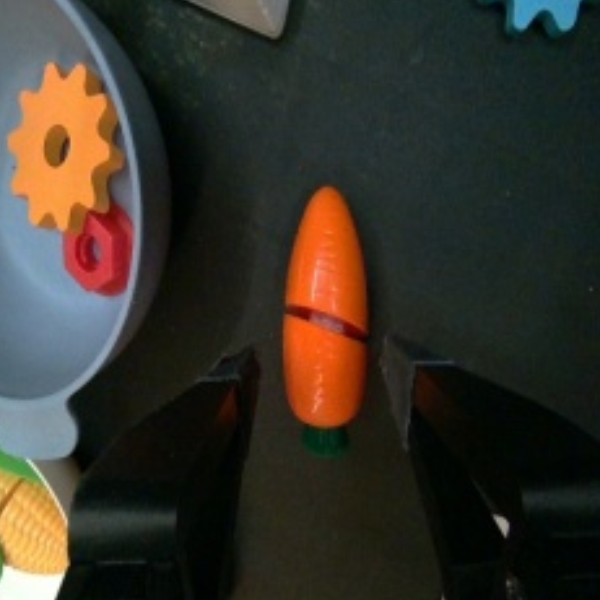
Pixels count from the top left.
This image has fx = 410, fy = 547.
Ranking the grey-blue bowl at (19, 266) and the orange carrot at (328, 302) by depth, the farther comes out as the grey-blue bowl.
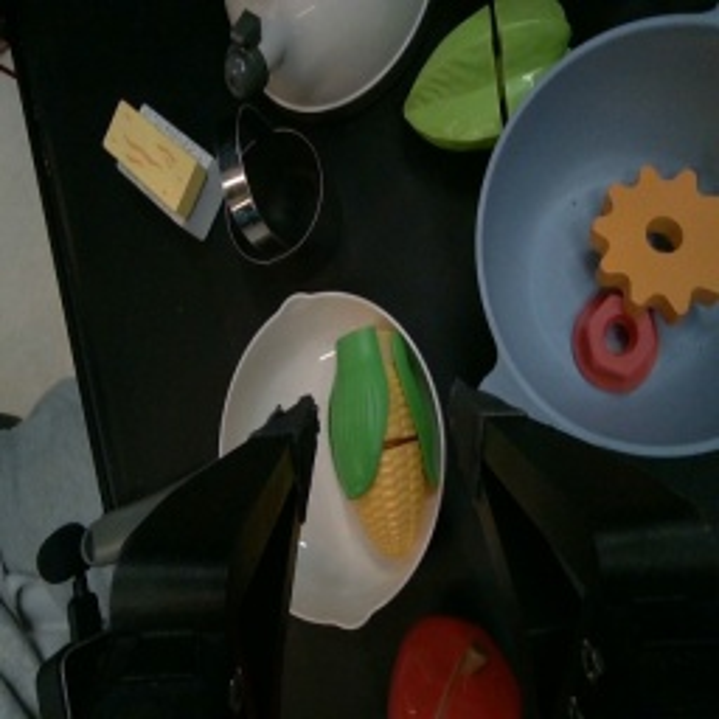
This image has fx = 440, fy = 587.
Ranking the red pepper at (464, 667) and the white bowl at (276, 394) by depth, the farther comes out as the white bowl.
